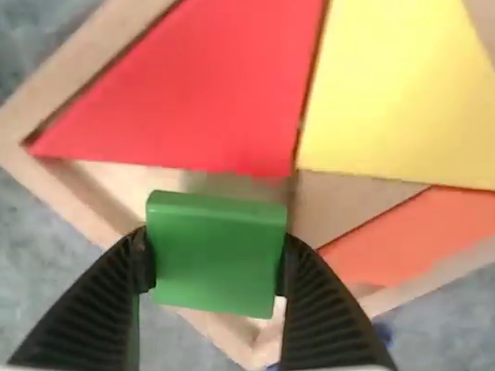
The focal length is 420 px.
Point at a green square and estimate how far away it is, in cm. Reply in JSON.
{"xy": [216, 246], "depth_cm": 11.1}
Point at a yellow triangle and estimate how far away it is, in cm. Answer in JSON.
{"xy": [412, 104], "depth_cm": 10.4}
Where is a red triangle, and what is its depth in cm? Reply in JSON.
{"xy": [206, 96], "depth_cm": 10.6}
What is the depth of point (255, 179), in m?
0.127
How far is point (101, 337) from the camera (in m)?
0.085
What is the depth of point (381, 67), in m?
0.100
